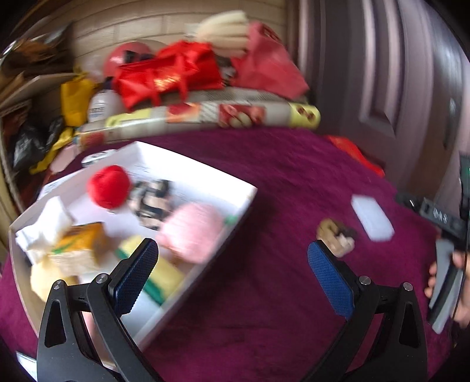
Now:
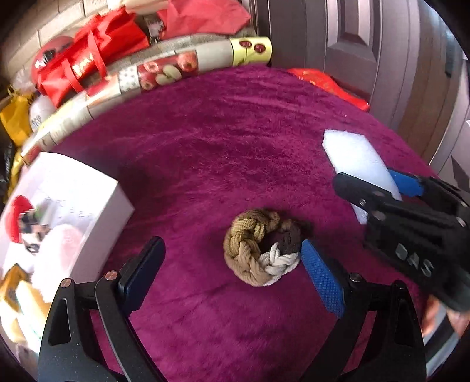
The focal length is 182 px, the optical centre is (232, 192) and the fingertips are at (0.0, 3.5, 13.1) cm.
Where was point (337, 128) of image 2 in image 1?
[364, 188]
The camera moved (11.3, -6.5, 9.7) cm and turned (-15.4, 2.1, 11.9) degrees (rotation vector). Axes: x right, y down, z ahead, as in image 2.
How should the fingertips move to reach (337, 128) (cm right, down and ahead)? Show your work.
Same point in image 1: (364, 188)
Lens distortion: large, but it has little effect on this depth
With the camera's turn undone = (364, 188) rotated by (15.4, -2.1, -11.9) degrees = (353, 110)
Disparity in y = 110 - 128 = -18 px
Pixels from centre = 110 - 192 = -82 px
Depth = (focal length * move down - pixels from centre * move ahead) / disparity = (182 * (-6.5) - (-82) * 9.7) / (-18) = (-1183 - (-795.4)) / (-18) = -387.6 / (-18) = 21.5 cm
Right of the camera: about 14.8 cm
Down from the camera: about -9.0 cm
From the fingertips = (right, down, depth) - fingertips = (14.8, -9.0, 21.5) - (0.0, 3.5, 13.1) = (14.8, -12.5, 8.4) cm
Between the fingers? no
